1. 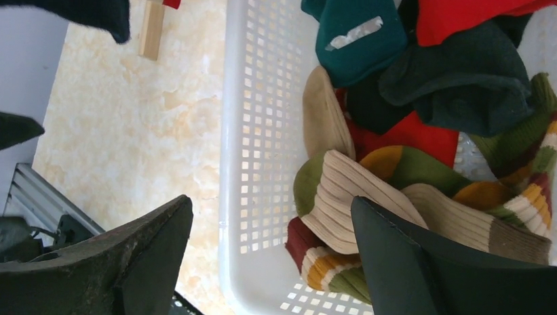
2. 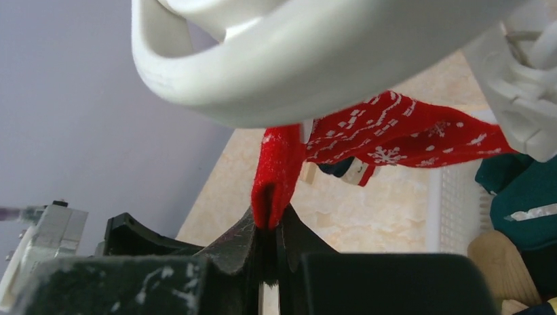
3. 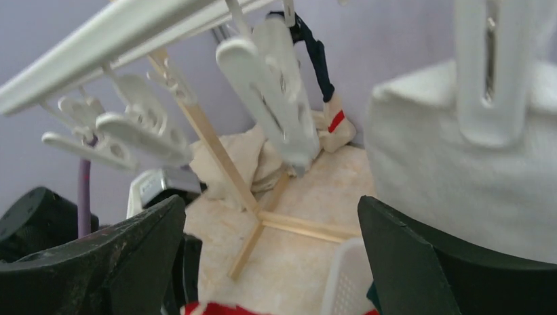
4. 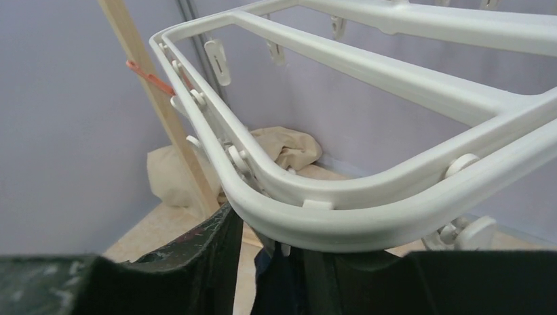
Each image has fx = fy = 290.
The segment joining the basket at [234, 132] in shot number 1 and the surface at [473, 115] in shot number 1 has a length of 185 millimetres.
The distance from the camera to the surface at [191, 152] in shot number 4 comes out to 509 millimetres.
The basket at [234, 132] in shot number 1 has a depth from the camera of 247 millimetres.
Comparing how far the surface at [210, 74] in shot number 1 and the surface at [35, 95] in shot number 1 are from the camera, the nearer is the surface at [210, 74] in shot number 1.
